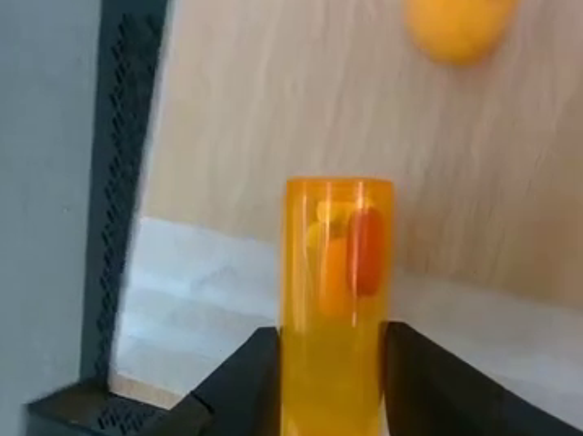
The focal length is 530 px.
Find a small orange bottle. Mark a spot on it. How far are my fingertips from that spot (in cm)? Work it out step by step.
Where the fingertips would meet: pixel (327, 351), depth ≈ 11.0 cm
Small orange bottle: pixel (336, 261), depth ≈ 9.6 cm
Ahead = object depth - fingertip depth = 9.6 - 11.0 = -1.4 cm
Right of the fingertips ≈ 0.0 cm
Down from the fingertips ≈ -1.9 cm
Distance = sqrt(ahead^2 + right^2 + down^2) = sqrt((-1.4)^2 + 0.0^2 + (-1.9)^2) = 2.4 cm
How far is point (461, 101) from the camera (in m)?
0.115
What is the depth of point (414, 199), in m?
0.120
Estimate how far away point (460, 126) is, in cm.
11.5
